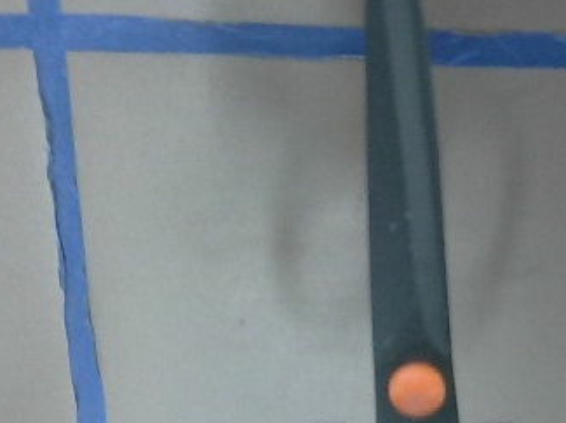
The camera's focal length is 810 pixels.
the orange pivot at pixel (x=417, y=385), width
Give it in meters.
0.010 m
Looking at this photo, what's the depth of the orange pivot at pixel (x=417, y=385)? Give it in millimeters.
146 mm
